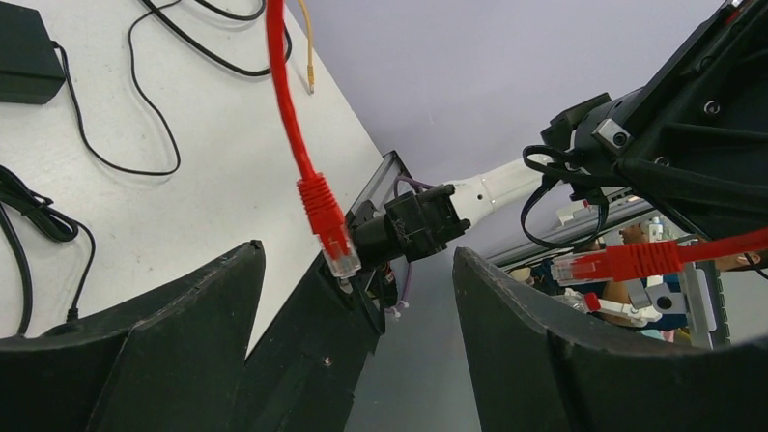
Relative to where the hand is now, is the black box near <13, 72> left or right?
Left.
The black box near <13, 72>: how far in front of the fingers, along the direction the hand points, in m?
0.149 metres.
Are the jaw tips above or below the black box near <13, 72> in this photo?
Below.
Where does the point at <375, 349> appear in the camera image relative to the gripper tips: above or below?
Below.
